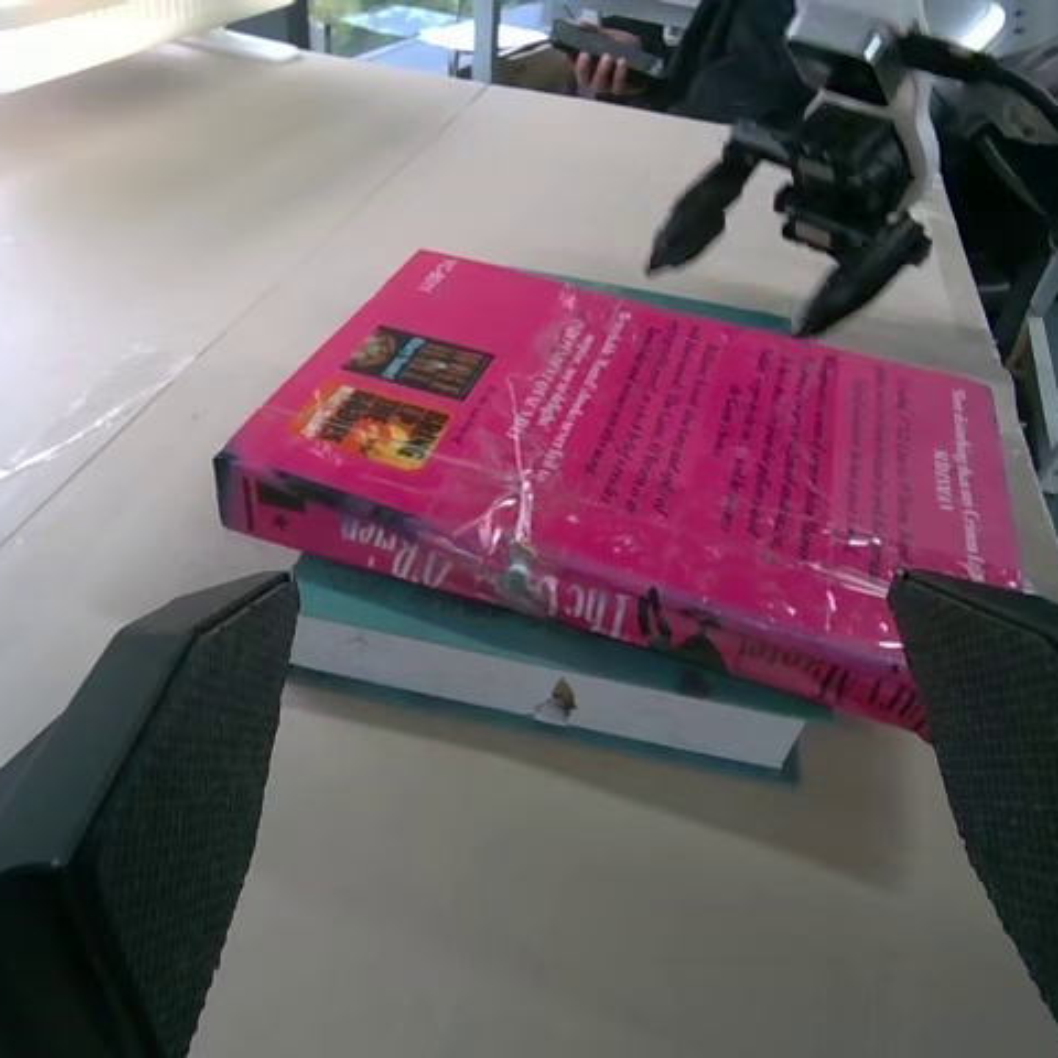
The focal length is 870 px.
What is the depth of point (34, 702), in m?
0.242
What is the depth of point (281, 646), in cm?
9.7
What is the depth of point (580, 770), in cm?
24.3
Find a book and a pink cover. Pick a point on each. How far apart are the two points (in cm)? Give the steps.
Book: at (373, 629), depth ≈ 24.5 cm
Pink cover: at (620, 468), depth ≈ 26.1 cm
Gap across the image ≈ 8.5 cm
Depth gap = 26.1 − 24.5 = 1.6 cm
Straight-line distance = √(gap across the image² + depth gap²) = √(8.5² + 1.6²) = 8.6 cm
